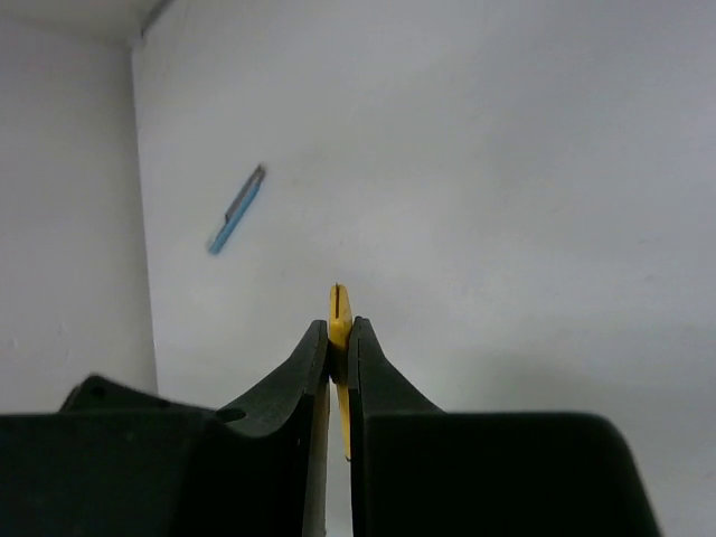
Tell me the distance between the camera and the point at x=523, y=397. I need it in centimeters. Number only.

26.0

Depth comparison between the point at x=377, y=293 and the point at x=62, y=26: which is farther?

point at x=62, y=26

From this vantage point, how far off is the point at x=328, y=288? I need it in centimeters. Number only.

37.9

